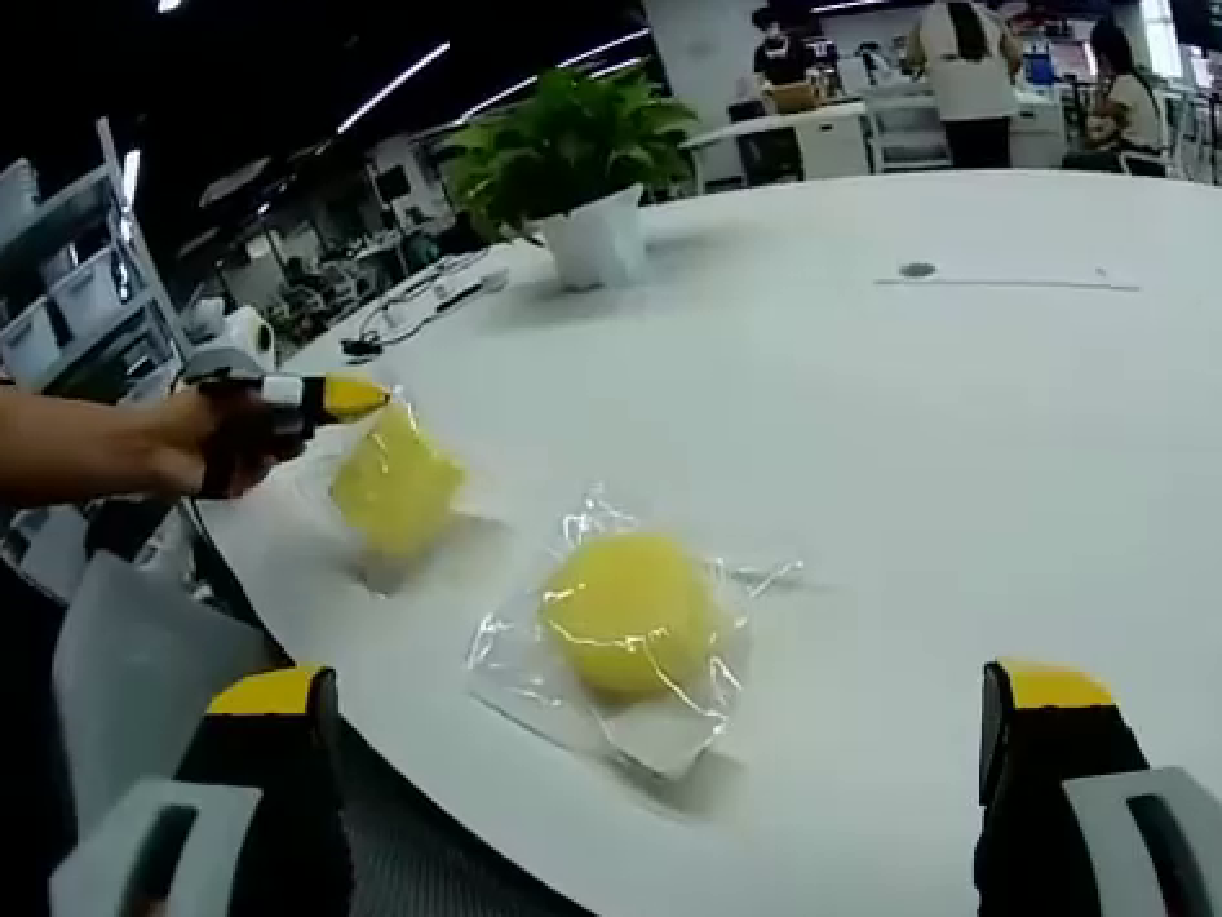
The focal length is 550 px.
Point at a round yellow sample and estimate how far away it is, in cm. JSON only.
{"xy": [631, 610], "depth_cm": 22.7}
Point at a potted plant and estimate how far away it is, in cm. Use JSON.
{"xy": [561, 166], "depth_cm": 66.2}
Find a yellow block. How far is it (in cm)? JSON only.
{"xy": [393, 489], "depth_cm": 35.0}
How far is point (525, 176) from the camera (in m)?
0.67
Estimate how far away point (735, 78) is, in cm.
445.0
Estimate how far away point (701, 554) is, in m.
0.30
